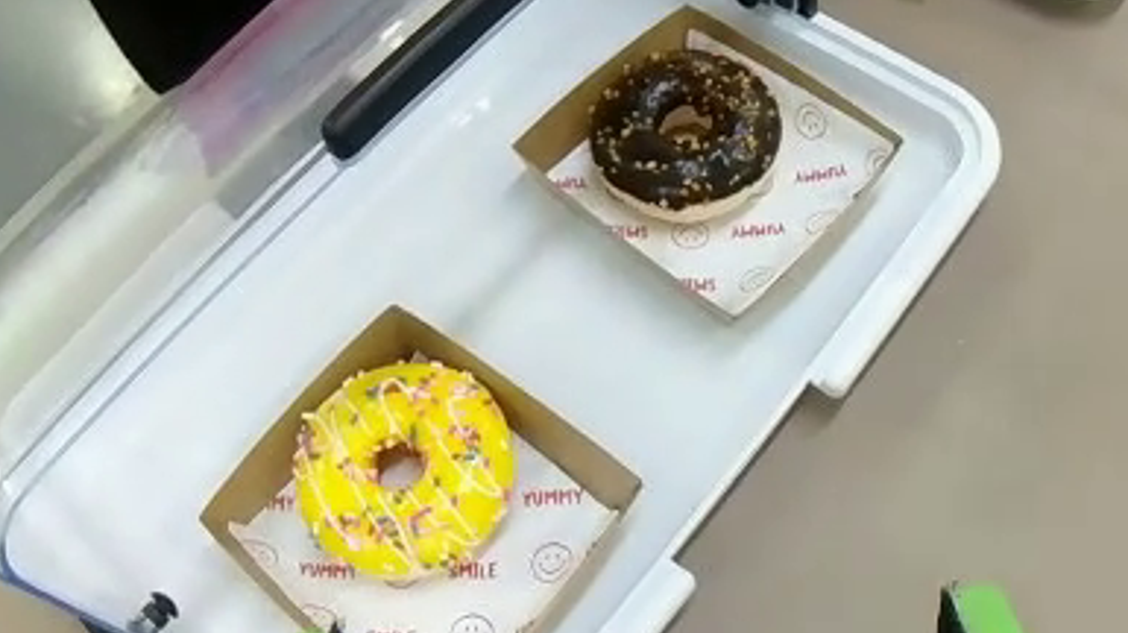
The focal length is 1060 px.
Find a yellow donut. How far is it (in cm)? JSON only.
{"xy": [432, 411], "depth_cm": 43.3}
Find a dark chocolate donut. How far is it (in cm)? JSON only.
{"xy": [698, 162], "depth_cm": 48.7}
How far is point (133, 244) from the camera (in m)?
0.316
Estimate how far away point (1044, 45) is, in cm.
55.9
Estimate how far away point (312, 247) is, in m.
0.520
